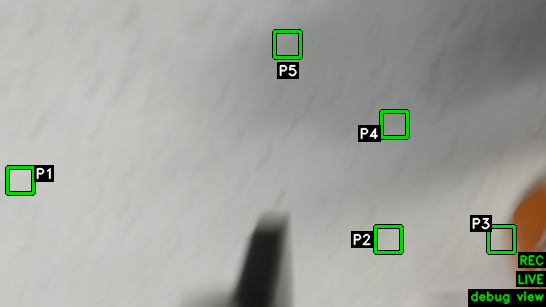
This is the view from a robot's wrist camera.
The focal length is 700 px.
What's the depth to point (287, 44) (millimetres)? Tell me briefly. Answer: 194 mm or so.
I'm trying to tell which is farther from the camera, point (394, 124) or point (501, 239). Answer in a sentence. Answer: Point (501, 239) is the farther one.
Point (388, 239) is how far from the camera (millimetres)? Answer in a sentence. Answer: I'd say 257 mm.
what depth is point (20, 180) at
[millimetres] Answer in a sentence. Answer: I'd say 237 mm.
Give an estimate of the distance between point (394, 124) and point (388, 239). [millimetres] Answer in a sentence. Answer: It's about 59 mm.
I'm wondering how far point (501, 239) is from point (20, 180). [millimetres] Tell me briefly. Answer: Straight line: 169 mm.
